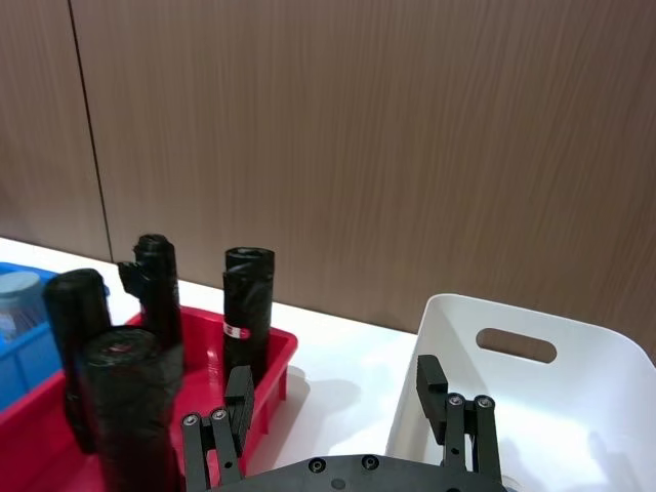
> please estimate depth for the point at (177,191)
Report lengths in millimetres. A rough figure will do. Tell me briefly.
589 mm from the camera.
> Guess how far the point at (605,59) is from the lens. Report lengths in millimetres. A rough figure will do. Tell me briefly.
Approximately 384 mm.
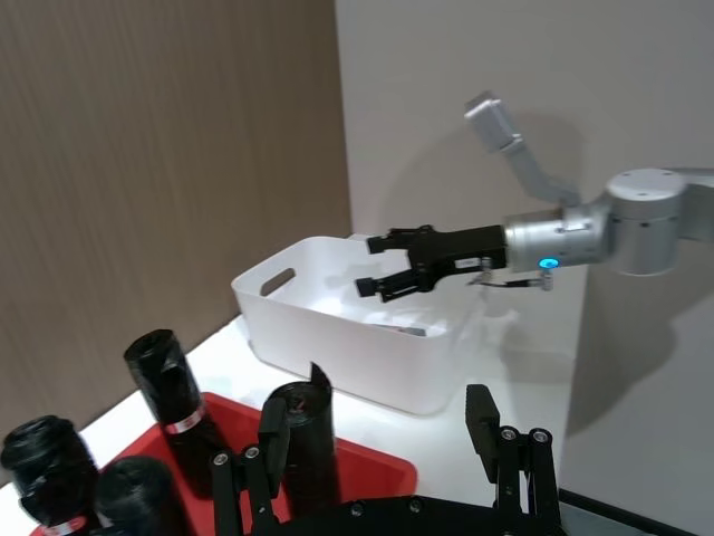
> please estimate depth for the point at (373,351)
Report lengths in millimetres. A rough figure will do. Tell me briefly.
468 mm from the camera.
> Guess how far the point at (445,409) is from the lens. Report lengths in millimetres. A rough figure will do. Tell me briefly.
Approximately 495 mm.
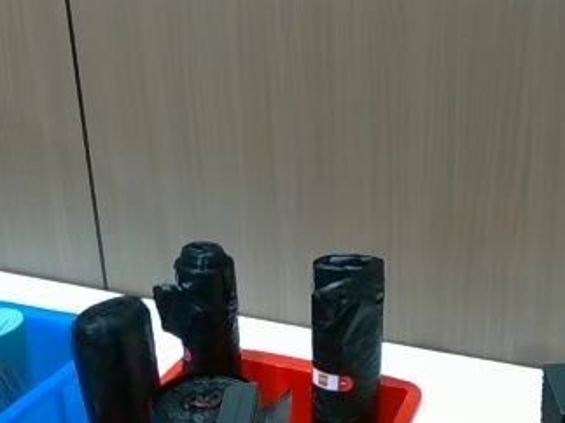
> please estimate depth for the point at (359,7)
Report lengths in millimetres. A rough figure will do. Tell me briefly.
559 mm from the camera.
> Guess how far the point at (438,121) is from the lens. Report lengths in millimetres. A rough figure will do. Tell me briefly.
Approximately 561 mm.
